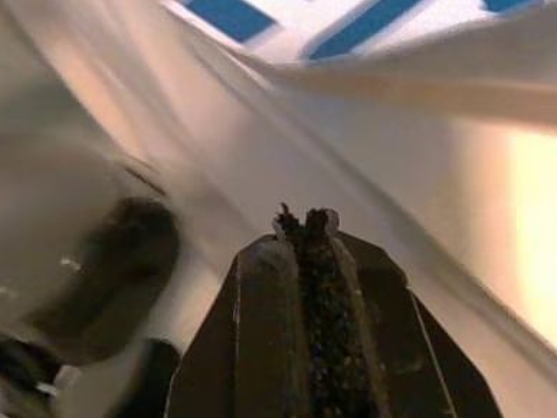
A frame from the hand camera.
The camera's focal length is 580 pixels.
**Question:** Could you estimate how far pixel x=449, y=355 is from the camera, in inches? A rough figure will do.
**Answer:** It's about 3 inches away.

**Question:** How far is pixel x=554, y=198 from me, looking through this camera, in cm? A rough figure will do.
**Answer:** Depth: 10 centimetres.

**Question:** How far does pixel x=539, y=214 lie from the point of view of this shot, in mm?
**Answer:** Pixel x=539, y=214 sits about 105 millimetres away.

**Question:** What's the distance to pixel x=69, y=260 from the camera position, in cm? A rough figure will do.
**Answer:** 24 centimetres or so.

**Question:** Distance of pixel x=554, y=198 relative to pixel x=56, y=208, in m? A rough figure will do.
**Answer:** ~0.19 metres

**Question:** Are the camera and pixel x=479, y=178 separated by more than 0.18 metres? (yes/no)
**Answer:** No.

